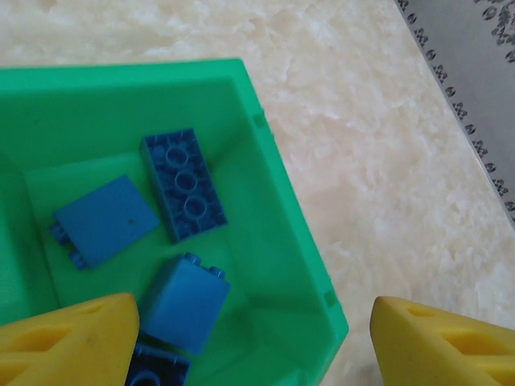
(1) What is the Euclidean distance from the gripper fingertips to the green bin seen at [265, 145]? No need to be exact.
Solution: roughly 8 cm
